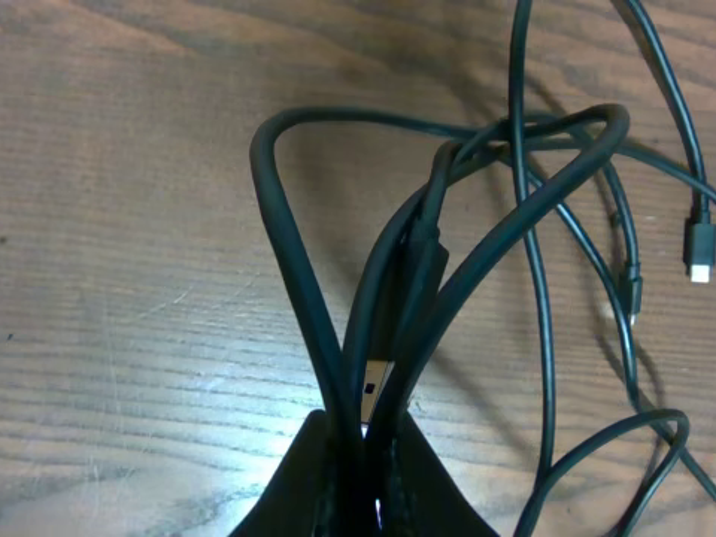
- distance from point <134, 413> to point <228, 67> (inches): 6
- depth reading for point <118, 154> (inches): 8
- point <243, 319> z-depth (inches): 8
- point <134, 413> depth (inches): 8
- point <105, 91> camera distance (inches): 8
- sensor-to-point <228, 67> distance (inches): 8
